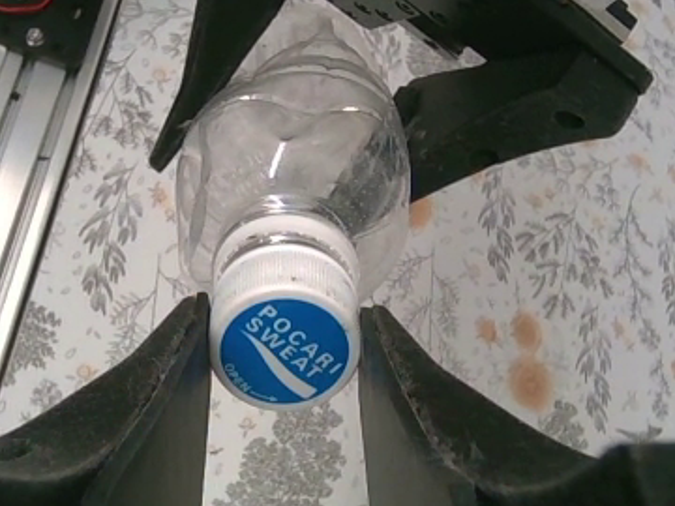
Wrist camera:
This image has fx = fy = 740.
What's the z-distance of the point at x=582, y=178 from the camera?
=> 68.8 centimetres.
Compute the norm of the vector from the point at x=527, y=478 to the point at x=582, y=178.
=> 66.1 centimetres.
For this image, determine the depth of the cap at x=285, y=336.
=> 13.8 centimetres.
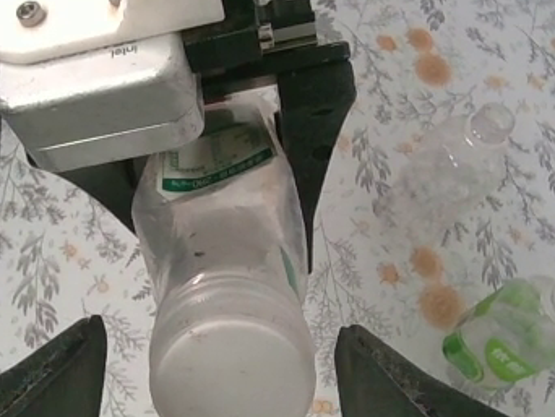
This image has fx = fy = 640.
What's the z-distance of the green-tinted bottle at x=511, y=331 from the camera?
=> 44.3 centimetres.
Compute the norm of the vector from the point at x=453, y=208 to the point at x=239, y=75.
=> 40.6 centimetres.
For this image, determine the depth of the white cap at x=228, y=385.
=> 14.3 centimetres.
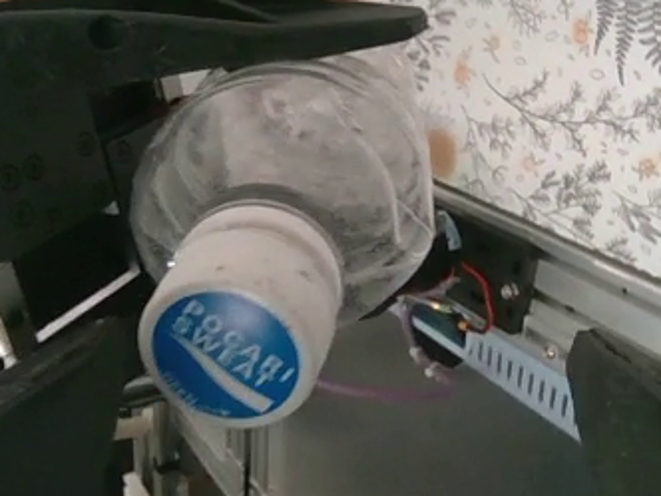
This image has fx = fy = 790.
What's the z-distance of the blue-topped cap at x=235, y=341 from the camera?
=> 12.2 centimetres.
Compute the norm of the vector from the blue-topped cap at x=235, y=341 to the point at x=614, y=194.
=> 40.7 centimetres.
For this image, determine the depth of the point at x=654, y=110.
=> 44.4 centimetres.
